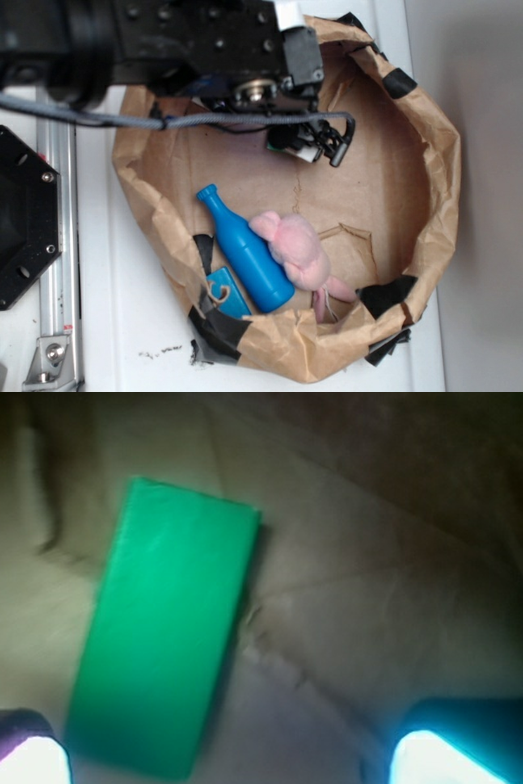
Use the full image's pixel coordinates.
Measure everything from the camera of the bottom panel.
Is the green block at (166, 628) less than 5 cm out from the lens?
no
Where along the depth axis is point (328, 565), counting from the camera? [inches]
approx. 4.3 in
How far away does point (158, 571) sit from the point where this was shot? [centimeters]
approx. 9.5 cm
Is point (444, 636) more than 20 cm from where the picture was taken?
no
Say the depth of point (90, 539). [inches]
approx. 4.2 in
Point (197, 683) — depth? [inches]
approx. 3.7 in
